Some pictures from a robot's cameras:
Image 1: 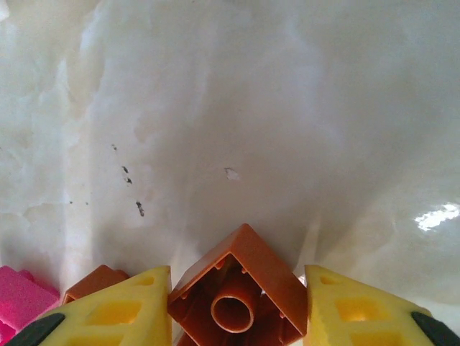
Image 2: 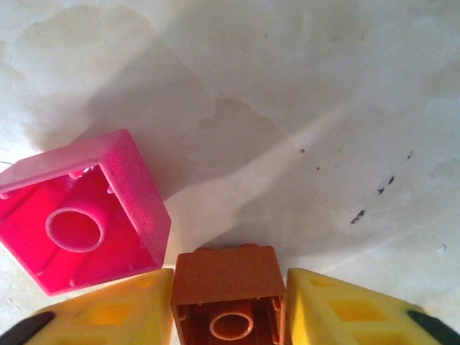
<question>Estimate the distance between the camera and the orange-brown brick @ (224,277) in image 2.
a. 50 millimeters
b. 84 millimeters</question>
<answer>b</answer>
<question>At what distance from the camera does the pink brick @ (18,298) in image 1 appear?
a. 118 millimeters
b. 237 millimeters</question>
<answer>a</answer>
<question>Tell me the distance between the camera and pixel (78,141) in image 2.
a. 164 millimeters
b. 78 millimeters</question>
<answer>b</answer>
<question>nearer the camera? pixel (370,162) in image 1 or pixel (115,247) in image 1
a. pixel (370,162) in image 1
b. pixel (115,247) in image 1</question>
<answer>a</answer>
